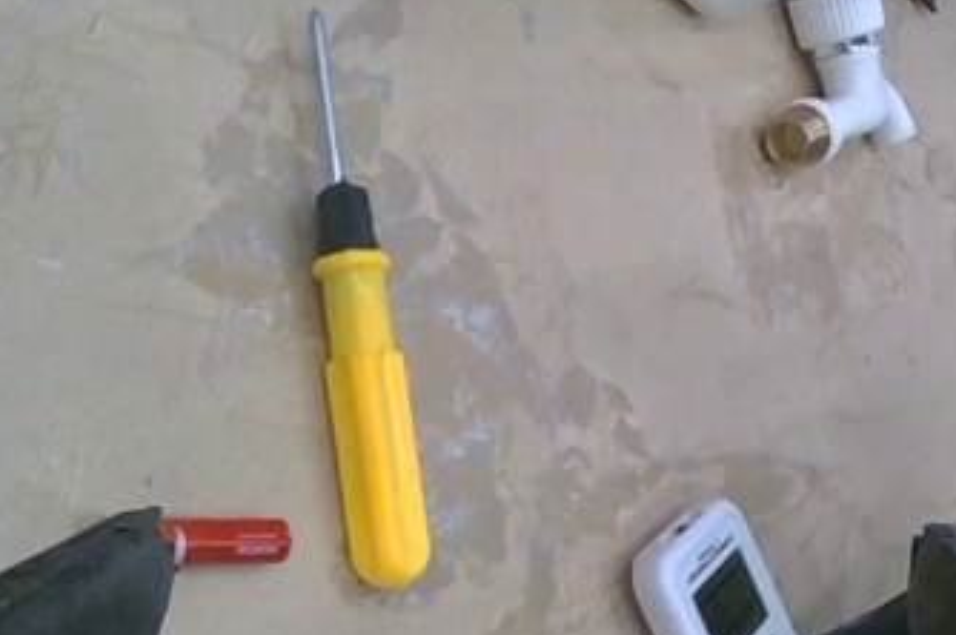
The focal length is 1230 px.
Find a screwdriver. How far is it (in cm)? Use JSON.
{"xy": [362, 358], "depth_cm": 29.7}
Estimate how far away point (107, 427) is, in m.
0.261
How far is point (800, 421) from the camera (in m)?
0.464
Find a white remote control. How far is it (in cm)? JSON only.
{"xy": [699, 576], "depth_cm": 36.8}
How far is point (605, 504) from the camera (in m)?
0.372
